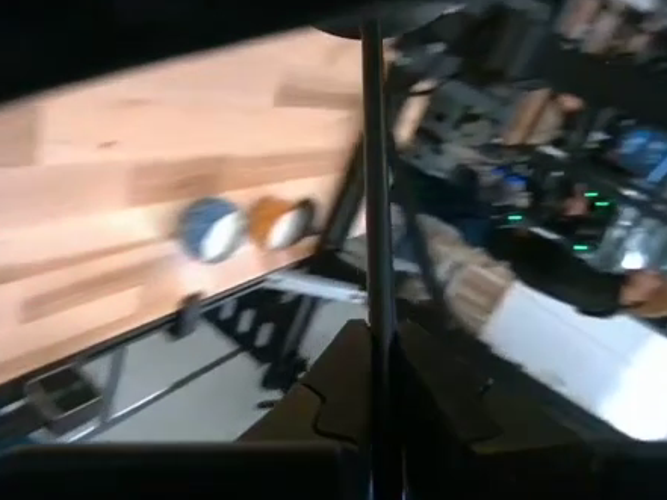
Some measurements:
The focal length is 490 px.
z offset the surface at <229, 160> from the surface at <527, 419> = 0.406 meters
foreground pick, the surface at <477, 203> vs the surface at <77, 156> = the surface at <77, 156>
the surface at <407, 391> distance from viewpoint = 0.082 meters
